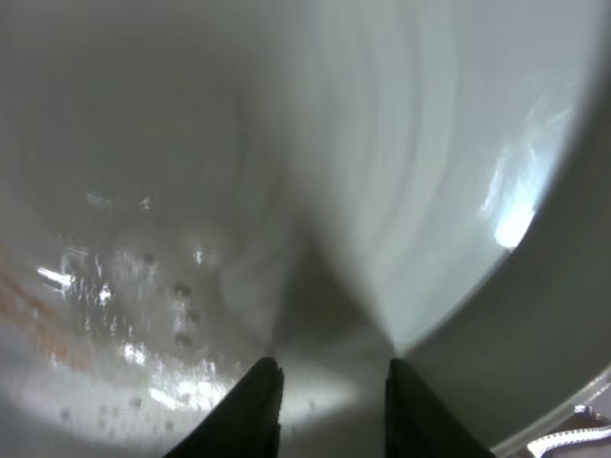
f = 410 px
[request] Please report the distance between the lens and the spot at pixel (302, 347). (Unit: m) Roughly is fine. Leave out the unit.
[reply] 0.11
[request] quick q: the spot at pixel (453, 144) under 0.15 m from the cam? (yes/no)
[reply] yes
[request] Give an estimate of the distance between the spot at pixel (393, 182) and the spot at pixel (302, 347). (Unit: m) Roughly is fine. Leave out the unit.
[reply] 0.05
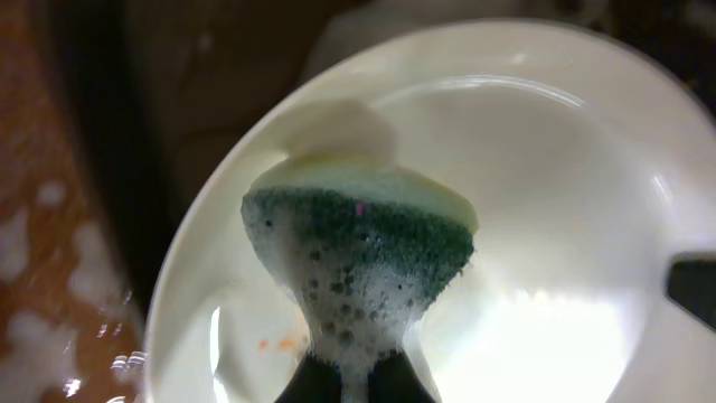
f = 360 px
[request] Please report the distance between the lens and the spot at pixel (497, 94). (Unit: m) Roughly is fine. Leave out the unit.
[reply] 0.11
[request] quick q: the spot at pixel (160, 106) under 0.2 m from the cam? (yes/no)
[reply] yes
[request] Give an estimate of the distance between the spot at pixel (650, 160) and the spot at pixel (83, 40). (Unit: m) Roughly is fine. Leave out the unit.
[reply] 0.17
